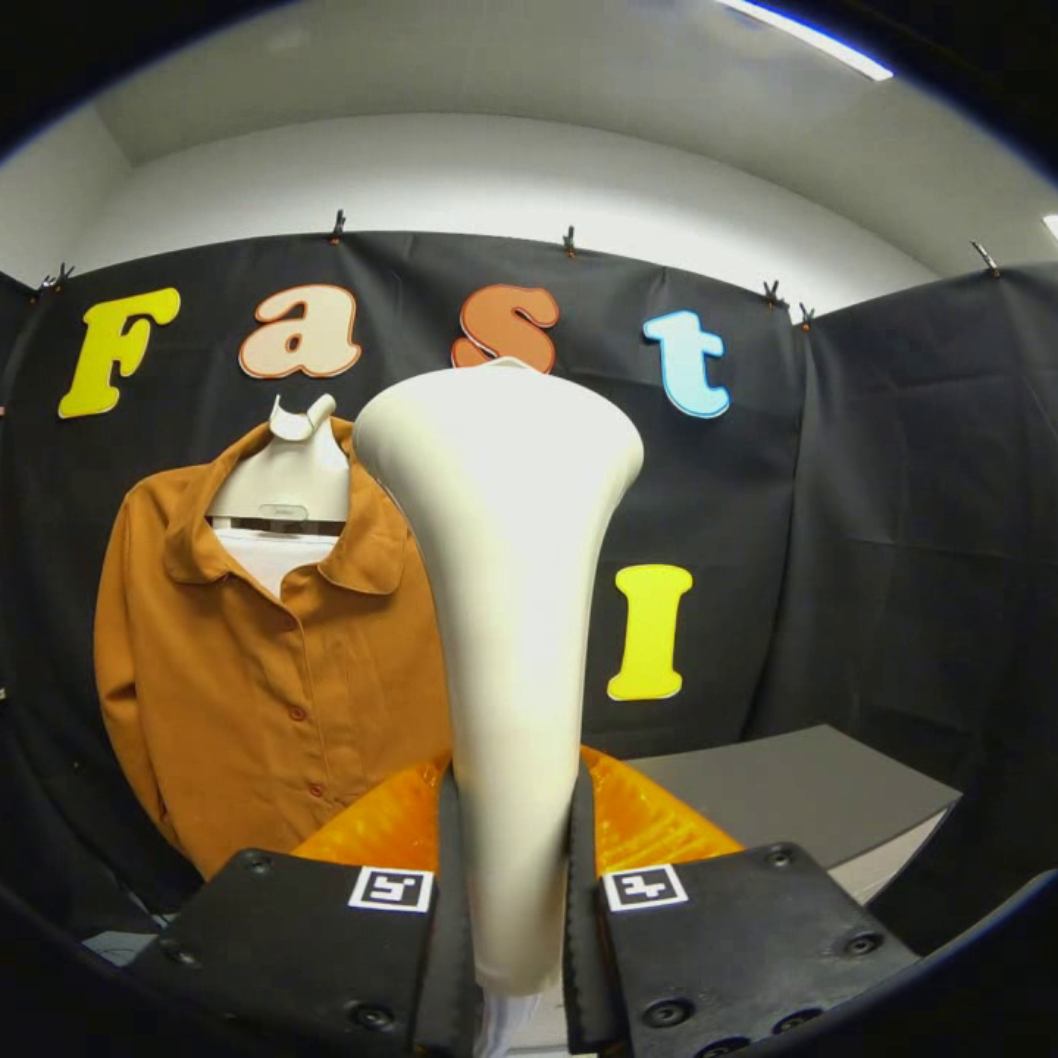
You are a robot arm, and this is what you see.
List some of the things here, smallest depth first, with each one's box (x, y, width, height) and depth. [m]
brown button shirt: [94, 417, 357, 460], 0.365 m
yellow letter: [240, 285, 121, 94], 0.764 m
yellow letter: [608, 564, 84, 137], 0.889 m

